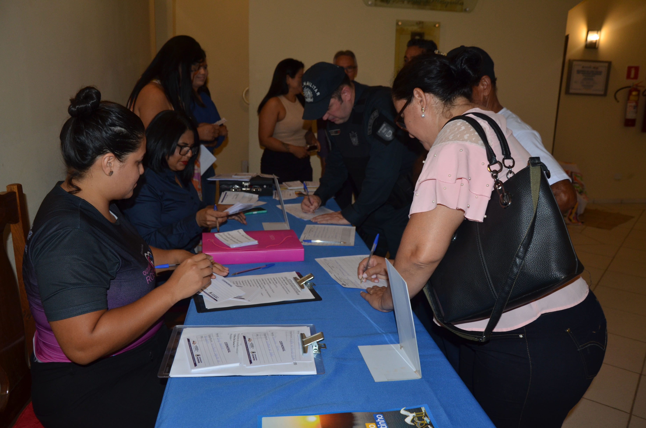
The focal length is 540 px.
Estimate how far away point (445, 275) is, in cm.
111.1
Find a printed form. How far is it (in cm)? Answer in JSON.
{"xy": [243, 351], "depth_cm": 112.0}
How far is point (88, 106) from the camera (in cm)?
121.7
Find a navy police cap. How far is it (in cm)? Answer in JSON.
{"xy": [320, 88], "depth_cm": 198.6}
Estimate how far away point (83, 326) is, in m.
1.081
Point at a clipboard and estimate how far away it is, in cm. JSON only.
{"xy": [180, 329], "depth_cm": 119.4}
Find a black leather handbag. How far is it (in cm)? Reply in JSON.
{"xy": [503, 248], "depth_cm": 100.4}
